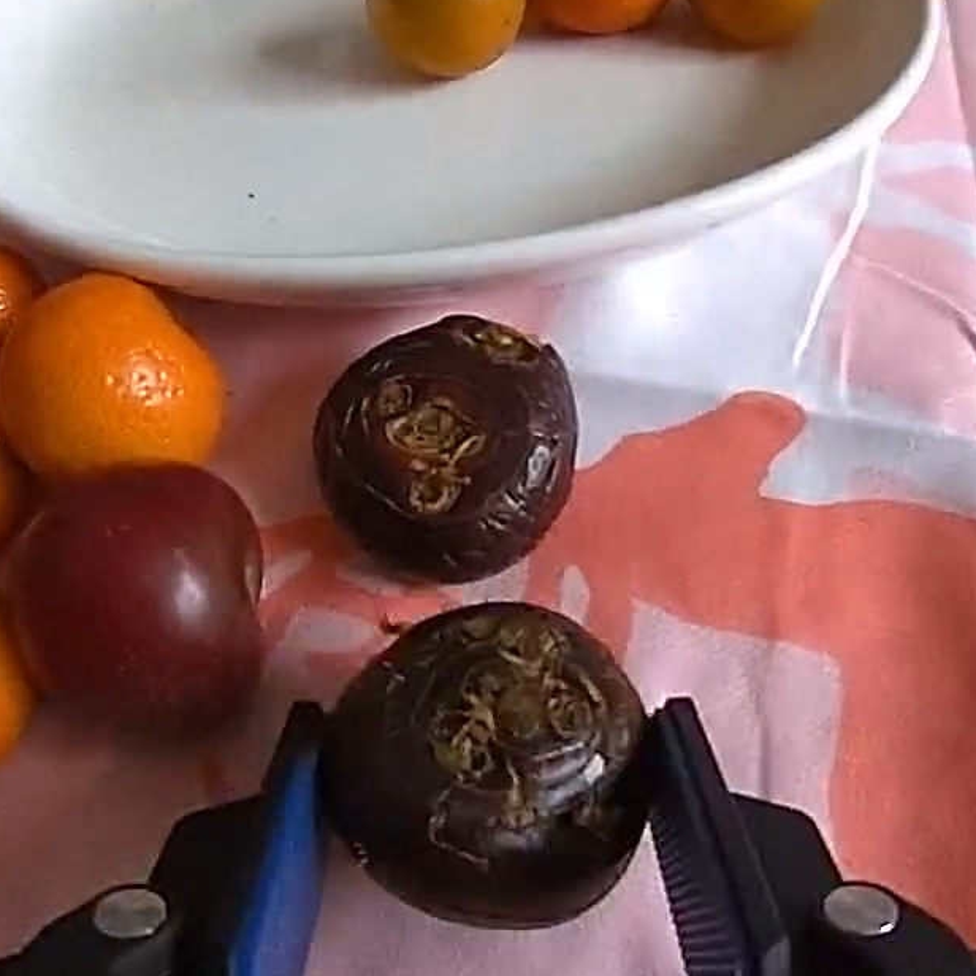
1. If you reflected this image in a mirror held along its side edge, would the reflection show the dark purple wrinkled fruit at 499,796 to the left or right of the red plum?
Left.
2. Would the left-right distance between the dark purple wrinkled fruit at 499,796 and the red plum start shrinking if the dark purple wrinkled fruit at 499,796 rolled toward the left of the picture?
Yes.
